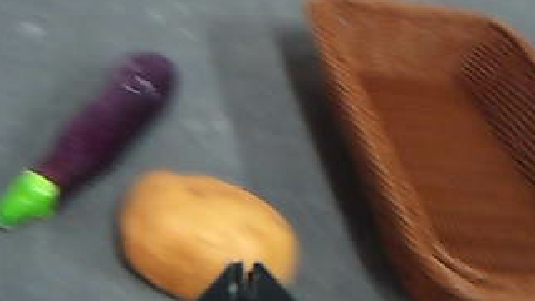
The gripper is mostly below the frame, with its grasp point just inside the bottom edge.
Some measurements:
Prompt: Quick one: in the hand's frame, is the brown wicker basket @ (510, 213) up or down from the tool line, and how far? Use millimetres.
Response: 163 down

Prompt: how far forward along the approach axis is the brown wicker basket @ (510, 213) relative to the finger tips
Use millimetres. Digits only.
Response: 359

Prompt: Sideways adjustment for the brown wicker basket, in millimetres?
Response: 185 to the right

